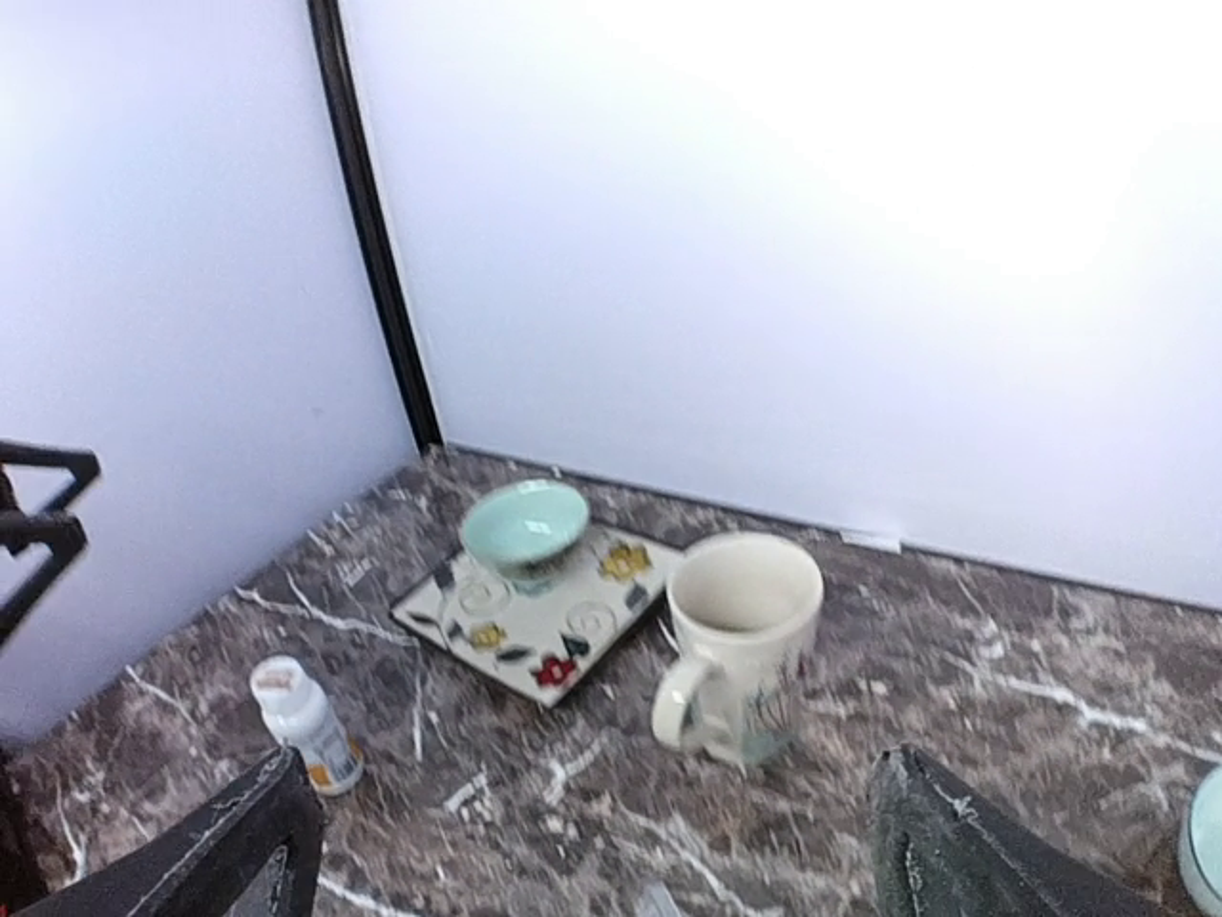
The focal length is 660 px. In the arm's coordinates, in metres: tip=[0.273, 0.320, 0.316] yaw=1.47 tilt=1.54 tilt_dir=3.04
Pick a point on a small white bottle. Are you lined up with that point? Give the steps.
Small white bottle: at (298, 715)
Going straight down, the gripper lands: below the picture
Offset right in the picture ≈ -0.232 m
Offset up in the picture ≈ 0.209 m
Picture right, in the arm's axes = (cos(yaw), sin(yaw)) = (cos(1.47), sin(1.47)) = (0.101, 0.995)
Picture up, in the arm's axes = (-sin(yaw), cos(yaw)) = (-0.995, 0.101)
Move = offset right × picture right + offset up × picture up = -0.232 × (0.101, 0.995) + 0.209 × (-0.995, 0.101) = (-0.231, -0.210) m
Target = tip + move = (0.273, 0.320) + (-0.231, -0.210) = (0.042, 0.110) m
Distance to move = √((-0.231)² + (-0.210)²) = 0.312 m
Lined up (within 0.02 m)? 0.312 ≥ 0.02, so no
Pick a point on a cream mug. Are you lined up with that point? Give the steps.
Cream mug: at (745, 593)
Going straight down, the gripper lands: below the picture
Offset right in the picture ≈ 0.072 m
Offset up in the picture ≈ 0.266 m
Picture right, in the arm's axes = (cos(yaw), sin(yaw)) = (cos(1.47), sin(1.47)) = (0.101, 0.995)
Picture up, in the arm's axes = (-sin(yaw), cos(yaw)) = (-0.995, 0.101)
Move = offset right × picture right + offset up × picture up = 0.072 × (0.101, 0.995) + 0.266 × (-0.995, 0.101) = (-0.257, 0.099) m
Target = tip + move = (0.273, 0.320) + (-0.257, 0.099) = (0.016, 0.419) m
Distance to move = √((-0.257)² + 0.099²) = 0.275 m
Lined up (within 0.02 m)? 0.275 ≥ 0.02, so no
